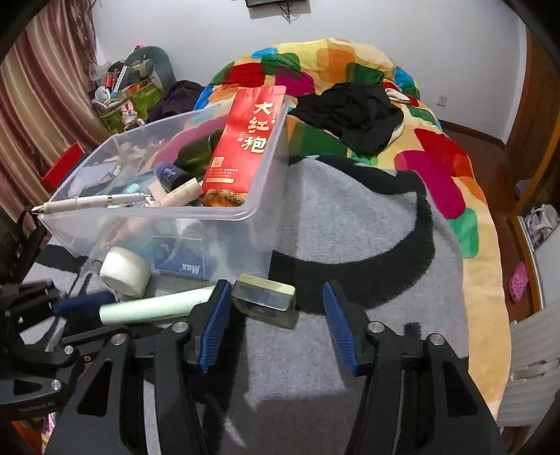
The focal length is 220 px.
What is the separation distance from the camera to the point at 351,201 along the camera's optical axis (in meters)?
0.17

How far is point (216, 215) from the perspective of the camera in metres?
0.08

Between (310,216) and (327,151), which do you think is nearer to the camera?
(310,216)

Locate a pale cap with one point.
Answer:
(264, 298)

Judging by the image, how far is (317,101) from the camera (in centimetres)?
49.8

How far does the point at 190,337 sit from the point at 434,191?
0.43 m

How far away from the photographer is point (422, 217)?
150 millimetres

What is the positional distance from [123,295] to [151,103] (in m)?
1.74

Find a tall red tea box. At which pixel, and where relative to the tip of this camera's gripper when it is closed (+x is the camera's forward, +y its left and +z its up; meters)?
[245, 140], offset (0.047, 0.027, 0.117)

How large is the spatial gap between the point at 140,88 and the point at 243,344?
1.88m

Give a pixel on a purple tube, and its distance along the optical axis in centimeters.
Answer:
(172, 175), 17.7 centimeters

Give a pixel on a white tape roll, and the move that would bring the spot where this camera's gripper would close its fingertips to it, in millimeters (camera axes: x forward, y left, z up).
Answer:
(124, 268), offset (-8, 105, 12)

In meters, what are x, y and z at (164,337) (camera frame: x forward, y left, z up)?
(0.067, 0.042, -0.040)

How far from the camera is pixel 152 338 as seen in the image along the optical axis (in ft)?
0.23

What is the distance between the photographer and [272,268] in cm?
14.9

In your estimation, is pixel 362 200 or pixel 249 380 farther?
pixel 362 200

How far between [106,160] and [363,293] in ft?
1.10

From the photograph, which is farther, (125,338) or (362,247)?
(362,247)

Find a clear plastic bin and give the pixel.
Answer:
[261, 210]

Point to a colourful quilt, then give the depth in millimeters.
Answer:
(438, 165), 349 millimeters

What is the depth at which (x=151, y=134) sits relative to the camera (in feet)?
0.72

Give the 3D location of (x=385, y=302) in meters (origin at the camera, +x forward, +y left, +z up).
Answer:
(0.120, -0.071, -0.045)

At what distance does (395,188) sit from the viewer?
170 mm
